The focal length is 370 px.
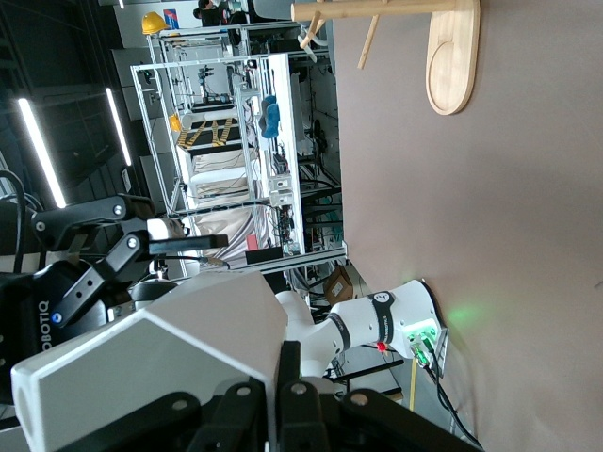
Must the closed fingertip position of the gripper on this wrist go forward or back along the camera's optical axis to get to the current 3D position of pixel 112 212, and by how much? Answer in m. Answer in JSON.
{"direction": "forward", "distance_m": 0.074}

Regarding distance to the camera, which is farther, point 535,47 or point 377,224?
point 377,224

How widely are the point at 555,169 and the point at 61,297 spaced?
57.7 cm

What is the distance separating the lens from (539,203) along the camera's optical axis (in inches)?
20.83

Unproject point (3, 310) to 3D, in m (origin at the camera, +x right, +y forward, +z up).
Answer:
(-0.182, 0.219, -0.050)

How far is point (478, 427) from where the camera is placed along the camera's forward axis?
799 millimetres

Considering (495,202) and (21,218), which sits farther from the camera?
(495,202)

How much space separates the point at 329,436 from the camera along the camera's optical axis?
10.5cm

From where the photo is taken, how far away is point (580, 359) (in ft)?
1.657

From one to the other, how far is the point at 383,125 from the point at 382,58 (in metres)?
0.171

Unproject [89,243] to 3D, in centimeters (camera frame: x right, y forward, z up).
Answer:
(-15.5, 26.1, -1.1)

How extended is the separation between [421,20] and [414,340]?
0.708 meters

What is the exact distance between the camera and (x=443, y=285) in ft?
2.765

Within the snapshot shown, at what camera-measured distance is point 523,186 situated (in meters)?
0.553

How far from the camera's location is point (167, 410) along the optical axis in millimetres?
105

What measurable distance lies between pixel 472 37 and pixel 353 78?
0.614 m

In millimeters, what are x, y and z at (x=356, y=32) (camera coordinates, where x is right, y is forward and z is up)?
(157, 1077, 580)

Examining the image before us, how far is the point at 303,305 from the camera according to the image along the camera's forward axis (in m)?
0.890

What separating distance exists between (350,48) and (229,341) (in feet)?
3.919

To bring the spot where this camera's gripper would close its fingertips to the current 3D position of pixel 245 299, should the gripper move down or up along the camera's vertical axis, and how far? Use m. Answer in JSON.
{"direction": "up", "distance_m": 0.025}

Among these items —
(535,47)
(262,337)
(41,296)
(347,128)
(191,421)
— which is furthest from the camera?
(347,128)

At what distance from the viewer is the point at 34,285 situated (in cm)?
23.1

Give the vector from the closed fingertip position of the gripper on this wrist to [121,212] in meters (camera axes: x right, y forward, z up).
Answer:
(-0.108, 0.071, 0.070)

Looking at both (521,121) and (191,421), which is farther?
(521,121)

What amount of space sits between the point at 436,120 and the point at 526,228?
30.2 cm

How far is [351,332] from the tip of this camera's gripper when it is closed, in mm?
716

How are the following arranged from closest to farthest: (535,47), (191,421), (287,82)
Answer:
(191,421), (535,47), (287,82)
